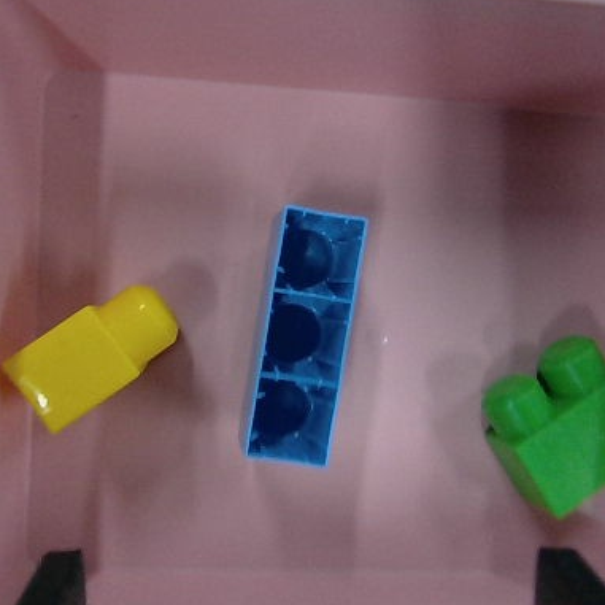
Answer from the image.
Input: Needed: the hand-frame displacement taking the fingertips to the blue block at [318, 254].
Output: 1.1 centimetres to the right, 5.8 centimetres up and 13.7 centimetres forward.
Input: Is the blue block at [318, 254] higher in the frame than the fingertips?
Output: Yes.
